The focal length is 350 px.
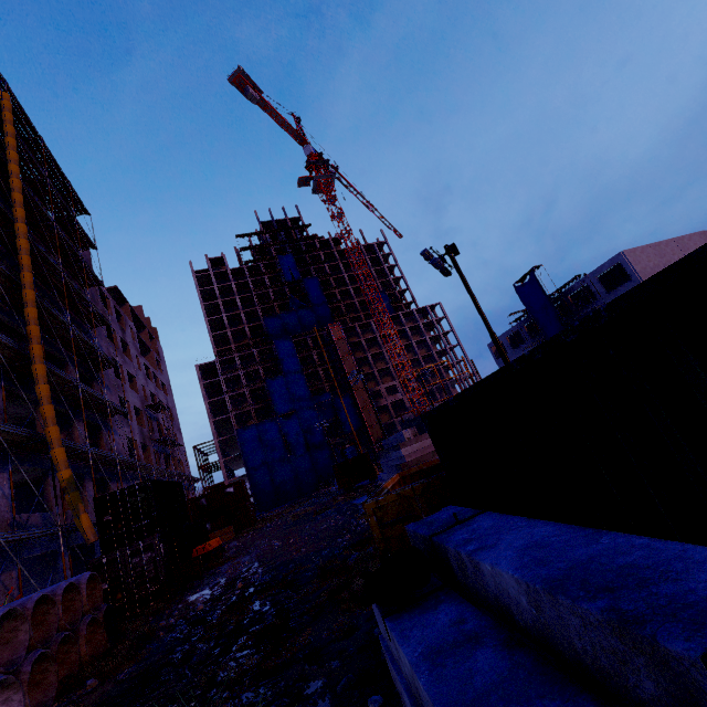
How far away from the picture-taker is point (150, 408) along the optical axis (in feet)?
134

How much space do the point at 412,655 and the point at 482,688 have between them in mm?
603

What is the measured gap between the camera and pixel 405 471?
9312 mm

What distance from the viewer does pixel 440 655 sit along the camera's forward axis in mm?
2094

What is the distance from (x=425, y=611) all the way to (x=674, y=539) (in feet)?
5.63

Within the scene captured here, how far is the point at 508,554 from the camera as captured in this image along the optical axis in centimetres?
214

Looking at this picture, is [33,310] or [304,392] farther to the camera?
[304,392]

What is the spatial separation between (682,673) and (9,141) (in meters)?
30.0

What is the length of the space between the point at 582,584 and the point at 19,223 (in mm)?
25496

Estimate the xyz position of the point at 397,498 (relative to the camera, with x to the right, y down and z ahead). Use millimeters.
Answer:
(723, 2406, 5855)

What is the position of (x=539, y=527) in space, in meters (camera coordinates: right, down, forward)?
(1.24, 1.16, 2.36)

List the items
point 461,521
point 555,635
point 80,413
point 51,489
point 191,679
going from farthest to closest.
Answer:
point 80,413 > point 51,489 > point 191,679 > point 461,521 > point 555,635

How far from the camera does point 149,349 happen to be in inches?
2077

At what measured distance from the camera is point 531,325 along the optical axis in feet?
173

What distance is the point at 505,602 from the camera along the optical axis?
2061 millimetres

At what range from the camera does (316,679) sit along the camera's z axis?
4.78 metres

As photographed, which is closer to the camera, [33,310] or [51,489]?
[33,310]

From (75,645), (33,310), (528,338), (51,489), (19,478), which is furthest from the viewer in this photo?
(528,338)

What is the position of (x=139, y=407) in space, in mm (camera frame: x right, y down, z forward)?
(-23148, 5802, 38281)

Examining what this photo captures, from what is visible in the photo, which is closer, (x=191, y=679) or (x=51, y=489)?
(x=191, y=679)

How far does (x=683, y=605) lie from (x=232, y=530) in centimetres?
3699

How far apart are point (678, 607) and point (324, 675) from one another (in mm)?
5261

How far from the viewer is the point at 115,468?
1045 inches
